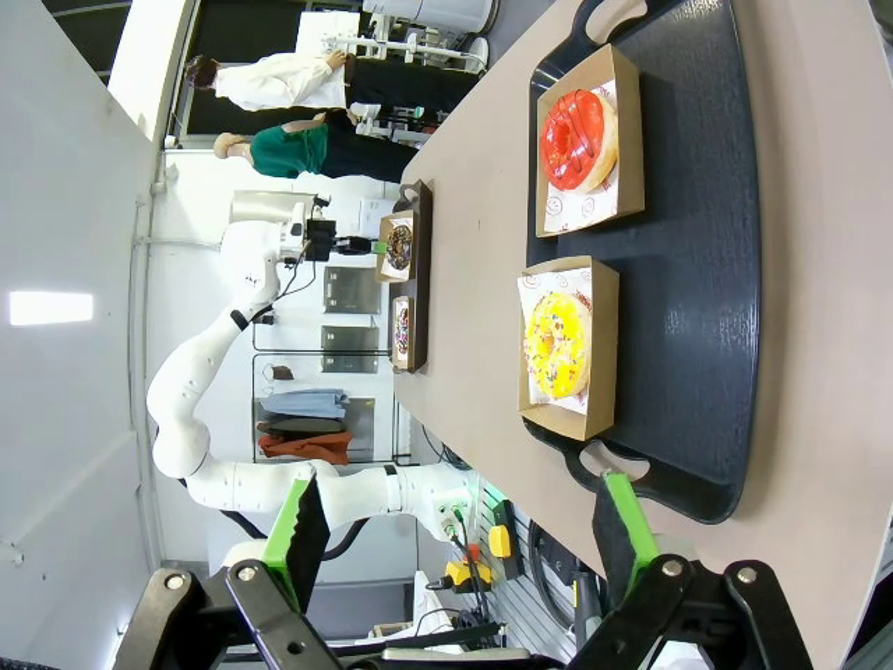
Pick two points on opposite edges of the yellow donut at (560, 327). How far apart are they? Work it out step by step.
True size ≈ 8.7 cm
Edge pixels: (558, 293), (558, 397)
Size in the image = 397 − 293 = 104 px
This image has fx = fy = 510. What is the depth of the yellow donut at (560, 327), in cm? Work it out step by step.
Depth = focal length × true size ÷ size in the image = 510 × 8.7 ÷ 104 = 42.7 cm
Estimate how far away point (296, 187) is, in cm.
416.2
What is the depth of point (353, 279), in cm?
438.4
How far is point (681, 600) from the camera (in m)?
0.080
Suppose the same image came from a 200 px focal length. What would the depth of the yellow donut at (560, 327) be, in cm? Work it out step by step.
Depth = focal length × true size ÷ size in the image = 200 × 8.7 ÷ 104 = 16.7 cm
